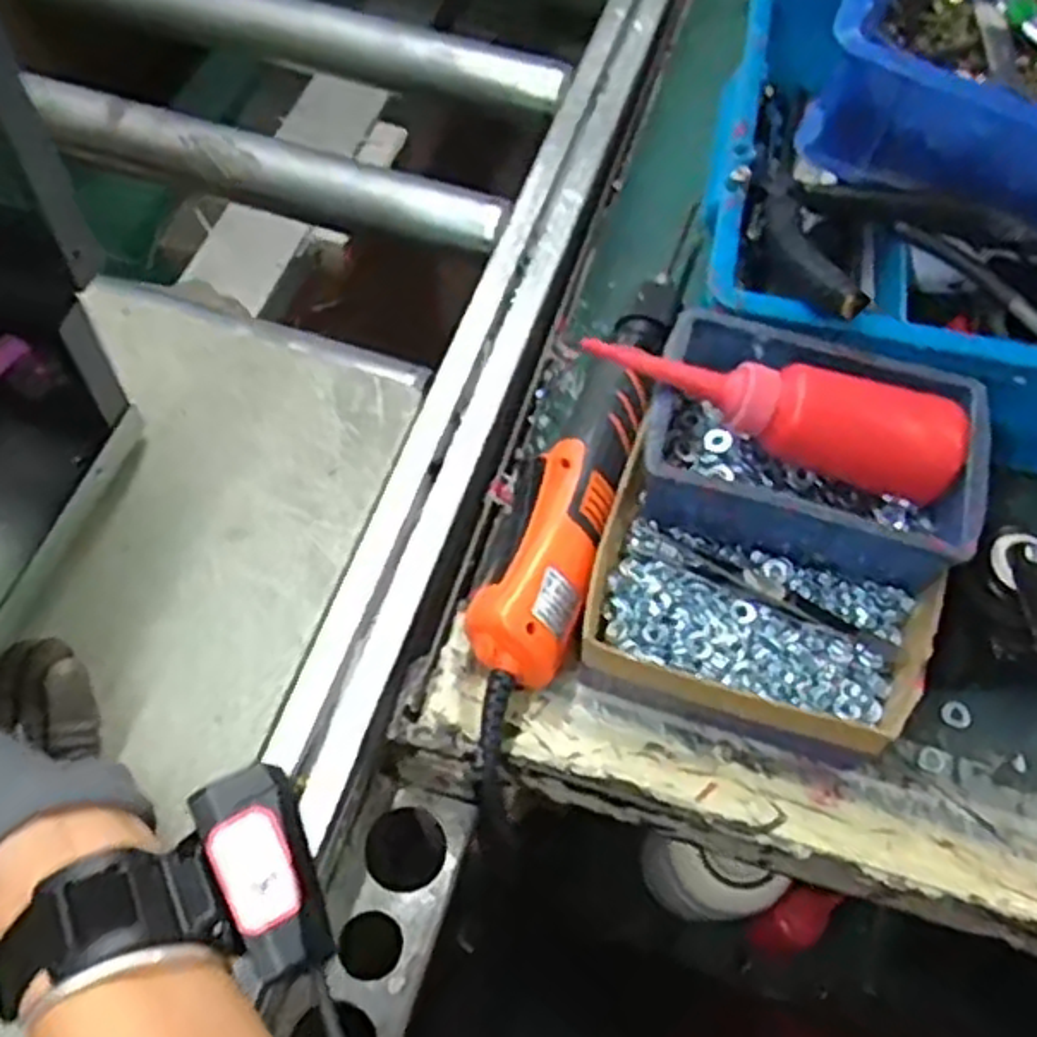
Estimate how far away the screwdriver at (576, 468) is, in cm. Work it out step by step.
Edge pixels: (676, 293), (488, 669)
Real size across the line of sight ~ 20.5 cm
Size in pixels = sqrt((676 - 488)**2 + (669 - 293)**2) = 420 px
Focal length ~ 960 px
Distance from the camera = focal length * real size / size in pixels = 960 * 20.5 / 420 = 46.9 cm
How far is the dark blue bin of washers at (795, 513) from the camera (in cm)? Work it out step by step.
Edge pixels: (648, 409), (988, 501)
Real size across the line of sight ~ 15.9 cm
Size in pixels = sqrt((988 - 648)**2 + (501 - 409)**2) = 352 px
Distance from the camera = focal length * real size / size in pixels = 960 * 15.9 / 352 = 43.4 cm
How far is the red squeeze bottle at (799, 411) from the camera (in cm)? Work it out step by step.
Edge pixels: (581, 348), (966, 443)
Real size across the line of sight ~ 17.4 cm
Size in pixels = sqrt((966 - 581)**2 + (443 - 348)**2) = 397 px
Distance from the camera = focal length * real size / size in pixels = 960 * 17.4 / 397 = 42.1 cm
